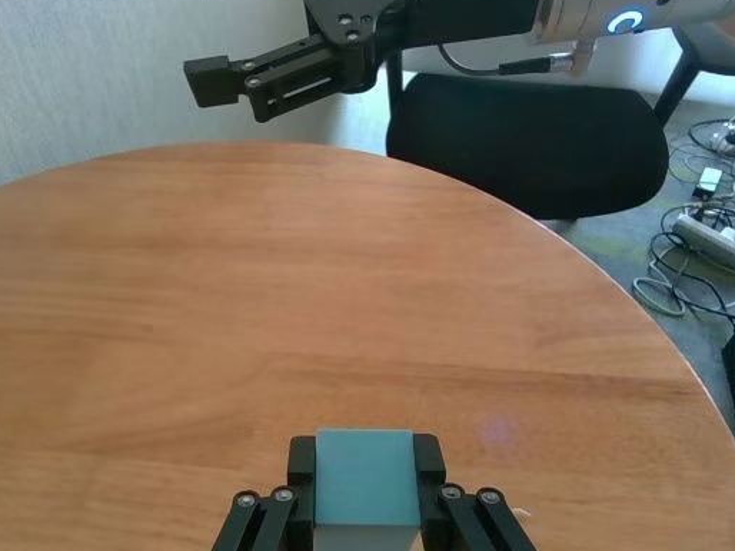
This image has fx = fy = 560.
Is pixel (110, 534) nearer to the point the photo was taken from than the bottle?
I can't see the bottle here.
Where in the image do you see the held block, and how far from the camera (in centimeters)?
(366, 481), 15.6 centimetres
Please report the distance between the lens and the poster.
I'd need a view that shows the poster, and this one doesn't.
Does this frame include the power strip?
Yes
farther from camera: pixel (343, 178) or the black office chair located at (528, 133)?
The black office chair located at (528, 133) is further.
